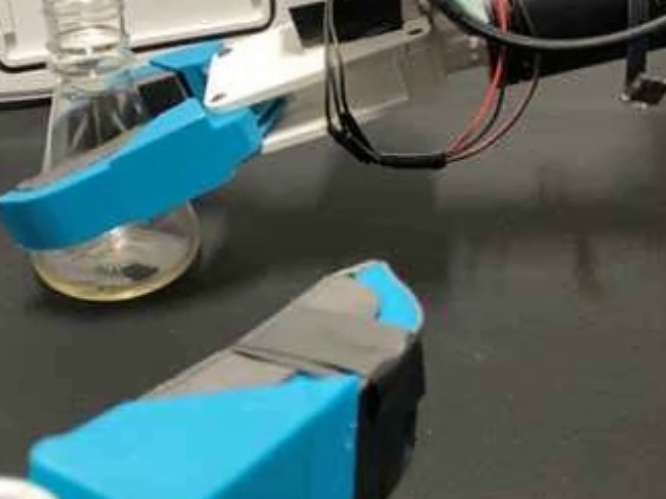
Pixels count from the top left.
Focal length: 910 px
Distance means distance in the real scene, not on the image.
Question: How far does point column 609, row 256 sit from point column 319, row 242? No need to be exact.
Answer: Roughly 5 inches.

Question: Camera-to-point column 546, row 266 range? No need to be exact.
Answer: That's 17 inches.

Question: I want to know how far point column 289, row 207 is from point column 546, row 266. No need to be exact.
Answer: roughly 5 inches

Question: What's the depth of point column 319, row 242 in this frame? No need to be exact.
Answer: About 18 inches from the camera.

